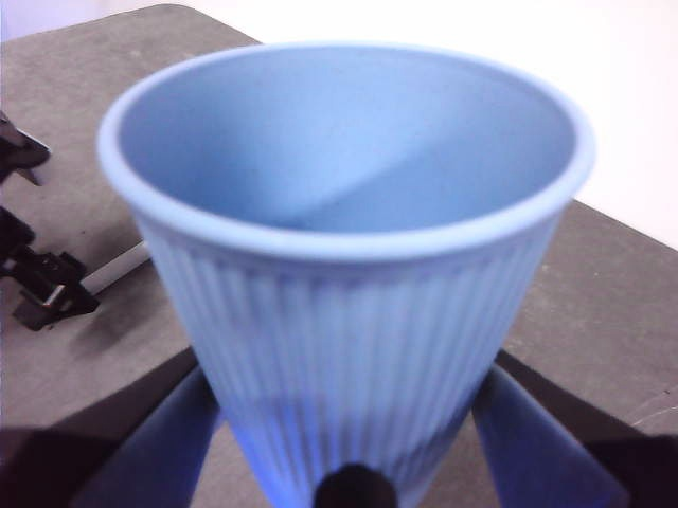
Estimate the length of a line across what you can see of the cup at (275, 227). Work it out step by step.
Real size ≈ 7.1 cm
Endpoints: (98, 136), (500, 343)
Apparent size = √((500 - 98)² + (343 - 136)²) = 452 px
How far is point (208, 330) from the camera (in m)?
0.072
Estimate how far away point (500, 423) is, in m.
0.105
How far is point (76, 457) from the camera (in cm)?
6.6
